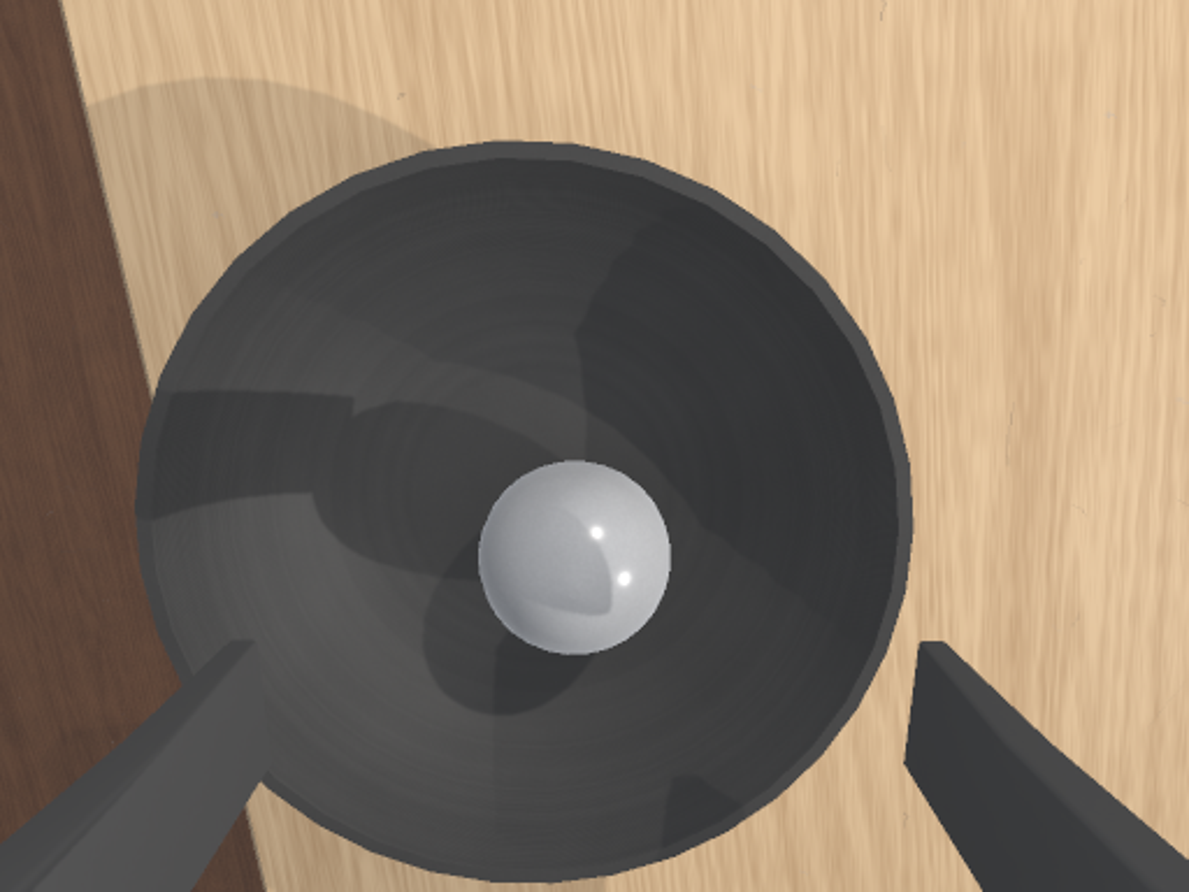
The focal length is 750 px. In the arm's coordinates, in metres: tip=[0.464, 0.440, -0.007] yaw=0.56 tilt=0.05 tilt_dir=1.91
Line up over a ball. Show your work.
Ball: pixel (574, 558)
Where the gripper would land: (587, 621)
Error right in the image ≈ -0.002 m
Error up in the image ≈ 0.013 m
Image right, in the arm's axes = (cos(yaw), sin(yaw)) = (cos(0.56), sin(0.56)) = (0.847, 0.531)
Image up, in the arm's axes = (-sin(yaw), cos(yaw)) = (-0.531, 0.847)
Move = error right × image right + error up × image up = -0.002 × (0.847, 0.531) + 0.013 × (-0.531, 0.847) = (-0.009, 0.010) m
Target = tip + move = (0.464, 0.440) + (-0.009, 0.010) = (0.455, 0.450) m
Length of the move = √((-0.009)² + 0.010²) = 0.013 m
Lined up to begin with (within 0.02 m)? 0.013 < 0.02, so yes
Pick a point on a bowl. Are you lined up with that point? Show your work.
Bowl: pixel (470, 382)
Where the gripper would land: (587, 621)
Error right in the image ≈ -0.029 m
Error up in the image ≈ 0.043 m
Image right, in the arm's axes = (cos(yaw), sin(yaw)) = (cos(0.56), sin(0.56)) = (0.847, 0.531)
Image up, in the arm's axes = (-sin(yaw), cos(yaw)) = (-0.531, 0.847)
Move = error right × image right + error up × image up = -0.029 × (0.847, 0.531) + 0.043 × (-0.531, 0.847) = (-0.047, 0.021) m
Target = tip + move = (0.464, 0.440) + (-0.047, 0.021) = (0.417, 0.461) m
Length of the move = √((-0.047)² + 0.021²) = 0.051 m
Lined up (within 0.02 m)? 0.051 ≥ 0.02, so no
